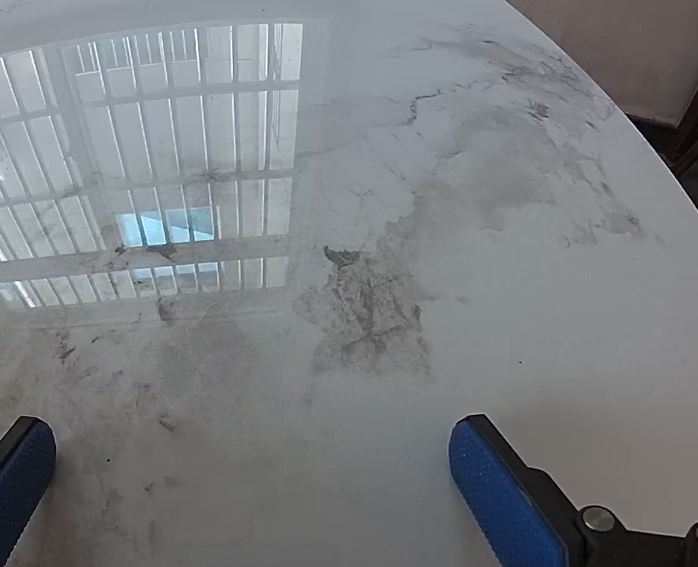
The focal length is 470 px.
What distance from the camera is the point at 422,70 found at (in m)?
0.245

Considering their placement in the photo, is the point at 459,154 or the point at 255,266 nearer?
the point at 255,266

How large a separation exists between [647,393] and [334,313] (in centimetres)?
11.9

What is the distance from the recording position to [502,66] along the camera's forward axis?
0.272 meters

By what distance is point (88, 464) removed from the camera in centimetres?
9.9

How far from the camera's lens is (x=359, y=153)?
187mm

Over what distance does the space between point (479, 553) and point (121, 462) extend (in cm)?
9.5

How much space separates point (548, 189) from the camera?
7.74 inches

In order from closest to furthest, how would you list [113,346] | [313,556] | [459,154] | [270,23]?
[313,556], [113,346], [459,154], [270,23]

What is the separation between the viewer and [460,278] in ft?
0.511

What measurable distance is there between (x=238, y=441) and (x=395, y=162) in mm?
126

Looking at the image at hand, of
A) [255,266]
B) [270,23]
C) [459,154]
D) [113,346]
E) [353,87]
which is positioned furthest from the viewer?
[270,23]

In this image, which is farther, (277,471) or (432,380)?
(432,380)

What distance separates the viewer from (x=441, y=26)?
298mm

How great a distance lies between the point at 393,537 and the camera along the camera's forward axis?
10.3cm

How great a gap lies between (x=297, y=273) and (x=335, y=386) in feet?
0.129

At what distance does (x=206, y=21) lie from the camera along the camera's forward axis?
0.256m

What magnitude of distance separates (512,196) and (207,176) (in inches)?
4.91

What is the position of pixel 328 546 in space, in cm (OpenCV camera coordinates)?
(-0.2, 6.3, 10.0)

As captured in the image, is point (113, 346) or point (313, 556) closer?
point (313, 556)

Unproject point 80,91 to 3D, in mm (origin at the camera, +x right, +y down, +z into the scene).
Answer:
(-132, -100, 195)

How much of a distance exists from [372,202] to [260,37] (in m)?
0.149

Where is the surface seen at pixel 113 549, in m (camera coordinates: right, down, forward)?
(-0.053, 0.065, 0.088)
